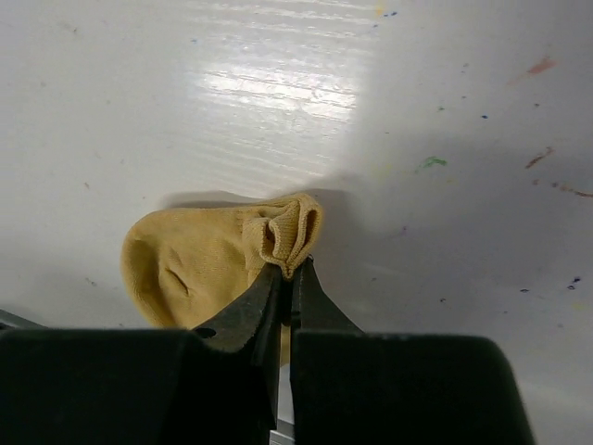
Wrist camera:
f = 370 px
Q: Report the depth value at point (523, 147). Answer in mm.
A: Point (523, 147) lies at roughly 112 millimetres from the camera.
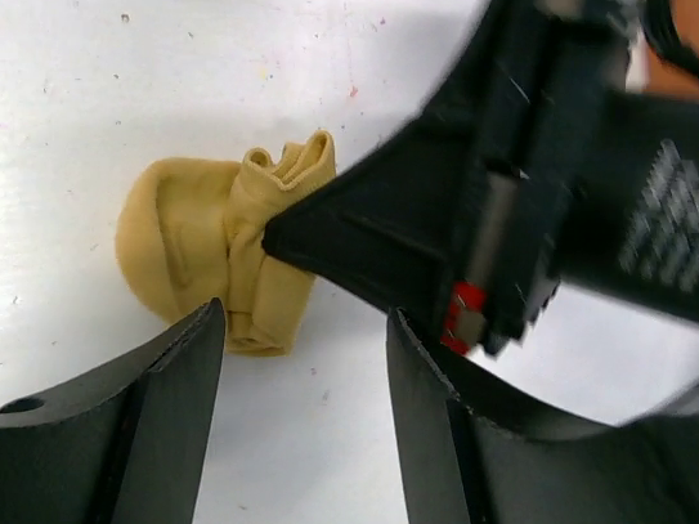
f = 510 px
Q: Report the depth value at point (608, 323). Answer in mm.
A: Point (608, 323) lies at roughly 369 millimetres from the camera.
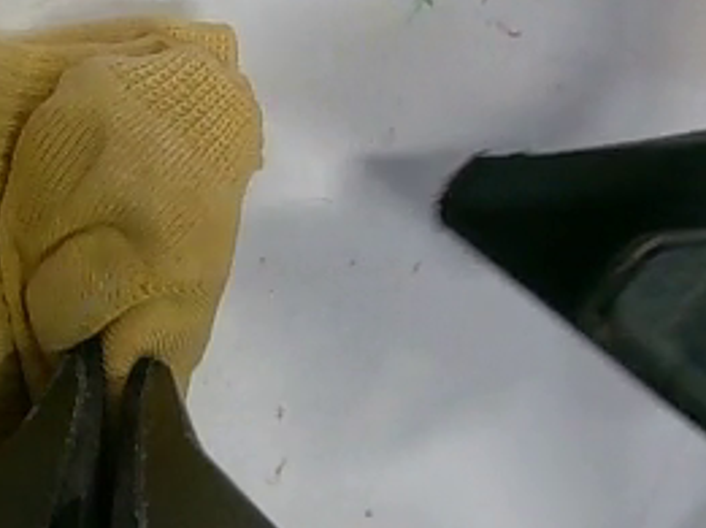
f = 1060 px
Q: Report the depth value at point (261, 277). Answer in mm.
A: Point (261, 277) lies at roughly 212 millimetres from the camera.
